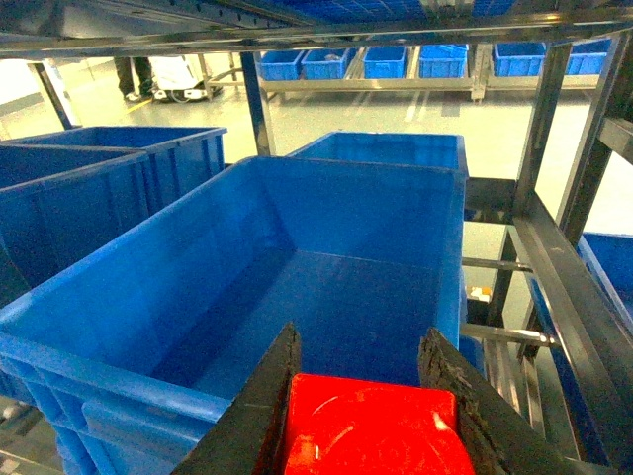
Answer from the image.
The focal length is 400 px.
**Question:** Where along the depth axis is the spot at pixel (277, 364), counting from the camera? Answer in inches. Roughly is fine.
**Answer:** 3 inches

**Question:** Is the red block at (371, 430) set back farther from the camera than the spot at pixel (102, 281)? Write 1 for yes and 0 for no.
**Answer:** 0

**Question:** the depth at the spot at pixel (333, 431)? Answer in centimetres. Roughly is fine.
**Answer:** 7 centimetres

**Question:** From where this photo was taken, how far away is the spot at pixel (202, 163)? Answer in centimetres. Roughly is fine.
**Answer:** 102 centimetres

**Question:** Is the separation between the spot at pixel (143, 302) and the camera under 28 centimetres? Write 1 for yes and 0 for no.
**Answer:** 0

